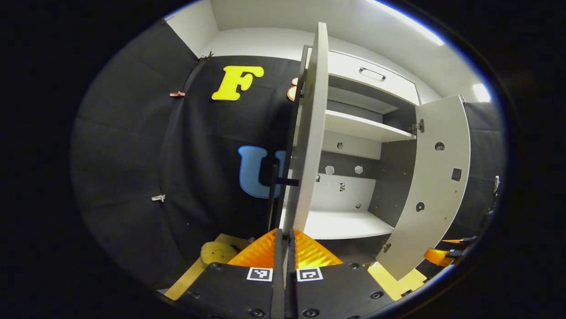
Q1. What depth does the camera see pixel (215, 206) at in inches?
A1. 22.4 inches

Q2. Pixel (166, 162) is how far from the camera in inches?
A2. 21.4 inches

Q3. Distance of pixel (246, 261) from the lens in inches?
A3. 2.9 inches

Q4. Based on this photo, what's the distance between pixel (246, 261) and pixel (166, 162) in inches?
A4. 28.4 inches

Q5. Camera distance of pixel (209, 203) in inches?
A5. 22.3 inches

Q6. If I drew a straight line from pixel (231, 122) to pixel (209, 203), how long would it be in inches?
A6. 16.2 inches

